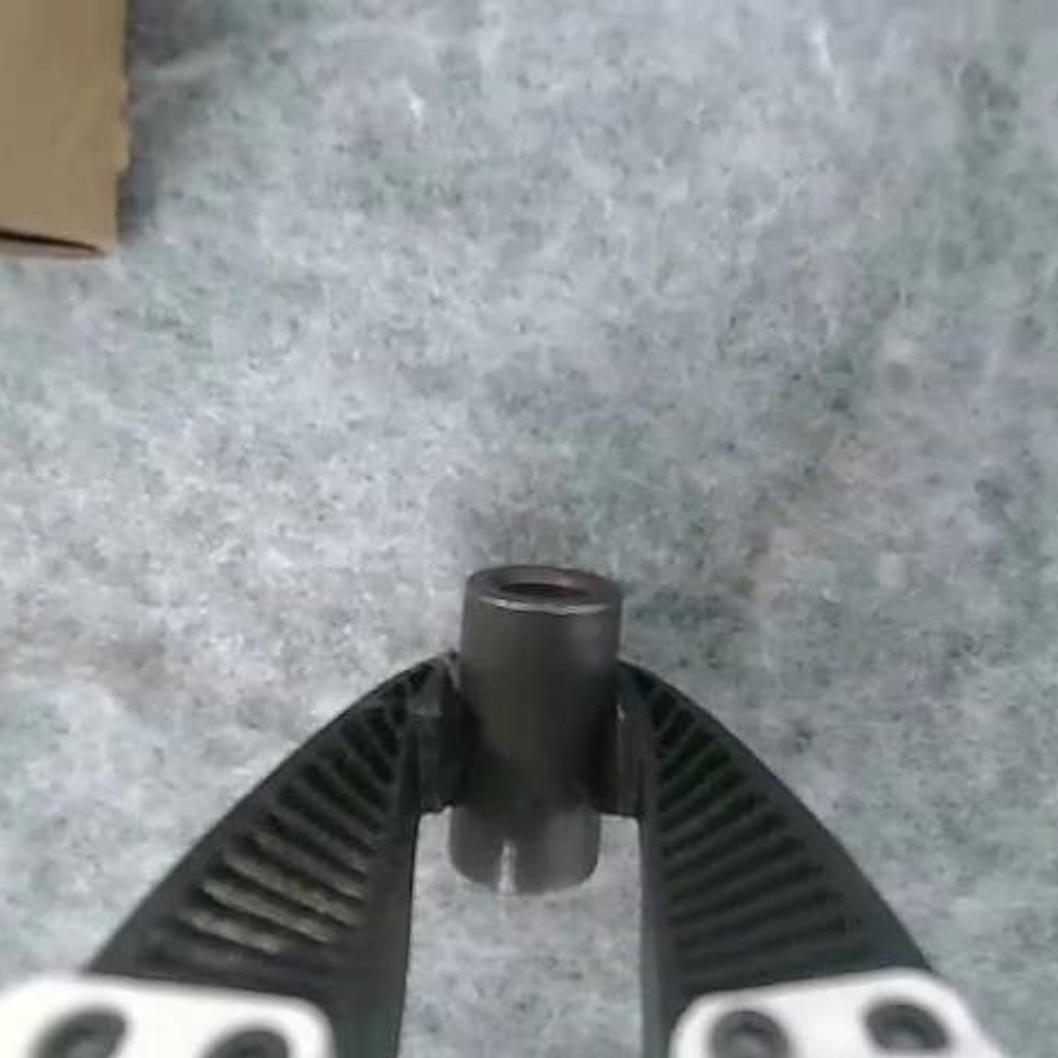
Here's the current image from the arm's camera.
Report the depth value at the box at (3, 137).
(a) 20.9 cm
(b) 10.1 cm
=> b
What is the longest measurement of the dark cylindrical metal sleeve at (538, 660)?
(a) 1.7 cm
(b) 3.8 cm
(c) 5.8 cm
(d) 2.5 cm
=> b
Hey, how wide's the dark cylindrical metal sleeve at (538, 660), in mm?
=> 16 mm
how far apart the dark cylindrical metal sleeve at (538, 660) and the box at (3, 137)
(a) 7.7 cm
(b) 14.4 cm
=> a
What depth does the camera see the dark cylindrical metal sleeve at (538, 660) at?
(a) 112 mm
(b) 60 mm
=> a
